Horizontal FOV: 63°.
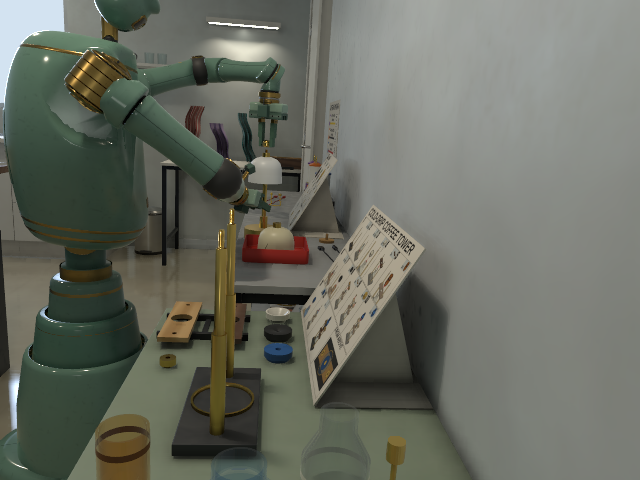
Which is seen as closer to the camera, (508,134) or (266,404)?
(508,134)

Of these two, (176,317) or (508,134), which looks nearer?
(508,134)

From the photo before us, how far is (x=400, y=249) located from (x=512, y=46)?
14.10 inches

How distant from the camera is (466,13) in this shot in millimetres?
778

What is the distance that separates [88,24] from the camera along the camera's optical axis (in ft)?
13.702

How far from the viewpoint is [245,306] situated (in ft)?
3.851

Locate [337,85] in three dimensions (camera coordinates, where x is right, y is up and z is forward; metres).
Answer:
(0.080, 0.709, 2.389)

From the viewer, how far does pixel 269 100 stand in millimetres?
1564

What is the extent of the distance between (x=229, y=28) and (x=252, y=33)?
7.47 inches

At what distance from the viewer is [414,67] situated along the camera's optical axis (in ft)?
3.478

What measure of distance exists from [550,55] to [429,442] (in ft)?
1.743

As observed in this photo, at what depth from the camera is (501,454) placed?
60.2cm

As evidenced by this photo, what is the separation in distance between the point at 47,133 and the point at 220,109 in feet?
11.274

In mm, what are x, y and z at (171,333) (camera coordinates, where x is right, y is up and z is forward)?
(-286, -180, 1003)

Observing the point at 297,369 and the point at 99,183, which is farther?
the point at 99,183

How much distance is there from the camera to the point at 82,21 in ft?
13.674

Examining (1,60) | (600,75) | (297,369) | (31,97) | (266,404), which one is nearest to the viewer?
(600,75)

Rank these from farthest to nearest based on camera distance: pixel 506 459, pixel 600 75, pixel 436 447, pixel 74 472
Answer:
1. pixel 436 447
2. pixel 74 472
3. pixel 506 459
4. pixel 600 75

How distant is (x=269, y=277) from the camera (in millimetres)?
1280

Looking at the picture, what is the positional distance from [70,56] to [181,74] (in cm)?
56.9

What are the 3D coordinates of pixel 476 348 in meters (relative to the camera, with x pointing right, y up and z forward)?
(0.206, -0.143, 0.686)

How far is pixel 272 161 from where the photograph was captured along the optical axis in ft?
5.270

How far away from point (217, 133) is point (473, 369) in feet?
12.989
